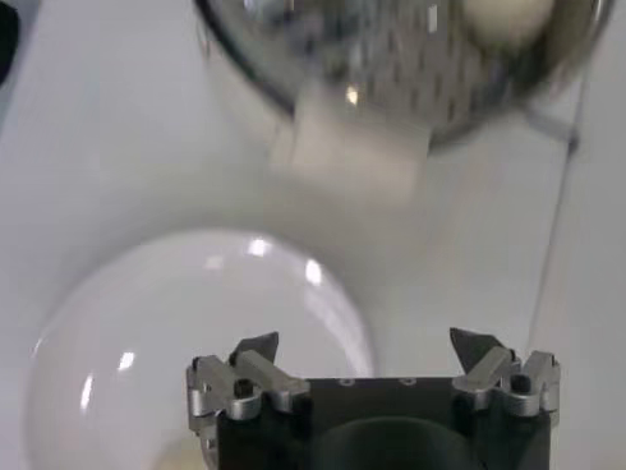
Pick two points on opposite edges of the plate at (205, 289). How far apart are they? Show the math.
Real size ≈ 29.5 cm
Edge pixels: (26, 433), (327, 271)
Apparent size = √((327 - 26)² + (433 - 271)²) = 342 px
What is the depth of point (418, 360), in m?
0.479
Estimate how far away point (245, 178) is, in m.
0.424
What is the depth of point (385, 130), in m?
0.249
